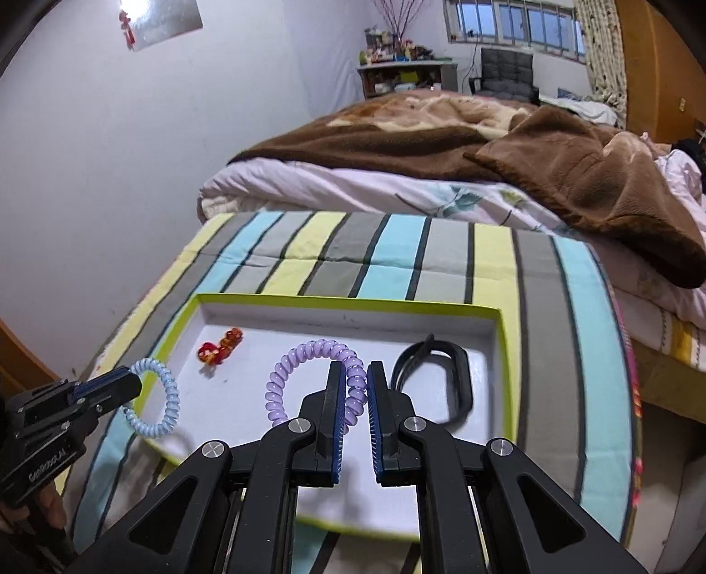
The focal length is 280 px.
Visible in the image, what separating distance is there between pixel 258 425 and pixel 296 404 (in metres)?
0.04

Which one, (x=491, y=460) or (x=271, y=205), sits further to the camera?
(x=271, y=205)

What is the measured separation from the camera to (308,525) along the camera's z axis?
12.7 cm

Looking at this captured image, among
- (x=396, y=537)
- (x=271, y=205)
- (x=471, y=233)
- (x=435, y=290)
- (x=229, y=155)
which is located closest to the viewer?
(x=396, y=537)

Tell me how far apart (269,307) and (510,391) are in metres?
0.20

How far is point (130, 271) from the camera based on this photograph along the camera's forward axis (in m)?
0.98

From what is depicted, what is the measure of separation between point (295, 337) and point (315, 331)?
18 mm

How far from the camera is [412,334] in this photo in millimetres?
213

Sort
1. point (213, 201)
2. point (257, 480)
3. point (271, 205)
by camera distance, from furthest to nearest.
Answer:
1. point (213, 201)
2. point (271, 205)
3. point (257, 480)

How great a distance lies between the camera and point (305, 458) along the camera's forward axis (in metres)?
0.07

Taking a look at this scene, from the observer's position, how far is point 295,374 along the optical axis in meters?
0.21

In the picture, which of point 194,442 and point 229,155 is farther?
point 229,155

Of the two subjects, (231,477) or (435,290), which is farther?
(435,290)

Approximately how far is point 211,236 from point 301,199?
216 millimetres

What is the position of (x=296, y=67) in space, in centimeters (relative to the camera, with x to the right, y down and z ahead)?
(-35.7, -141.8, 136.2)

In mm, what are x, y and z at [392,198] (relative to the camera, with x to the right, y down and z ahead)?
(68, -151, 460)

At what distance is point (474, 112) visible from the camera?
30.84 inches

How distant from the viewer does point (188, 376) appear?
0.727 feet

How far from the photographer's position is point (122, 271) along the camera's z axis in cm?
94.1

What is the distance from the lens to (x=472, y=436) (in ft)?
0.50

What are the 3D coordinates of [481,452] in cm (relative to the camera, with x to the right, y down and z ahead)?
(3.9, 4.9, 6.7)

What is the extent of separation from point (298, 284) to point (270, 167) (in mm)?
433

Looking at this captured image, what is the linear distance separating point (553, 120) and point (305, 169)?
586mm
